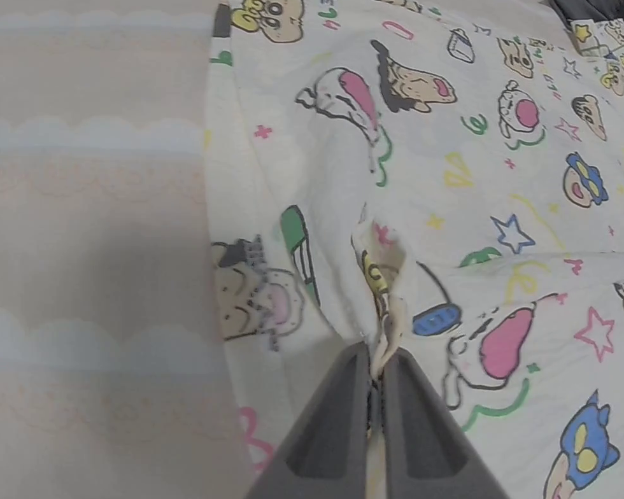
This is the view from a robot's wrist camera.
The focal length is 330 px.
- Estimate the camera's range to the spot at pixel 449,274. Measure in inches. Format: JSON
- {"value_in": 4.2}
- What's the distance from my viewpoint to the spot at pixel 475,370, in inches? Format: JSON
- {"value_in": 4.2}
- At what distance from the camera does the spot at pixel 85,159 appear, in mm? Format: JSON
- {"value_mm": 113}
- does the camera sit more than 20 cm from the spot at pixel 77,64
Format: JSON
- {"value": false}
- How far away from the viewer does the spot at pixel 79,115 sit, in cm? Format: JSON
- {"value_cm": 11.8}
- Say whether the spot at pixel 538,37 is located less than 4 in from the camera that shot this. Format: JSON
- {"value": false}
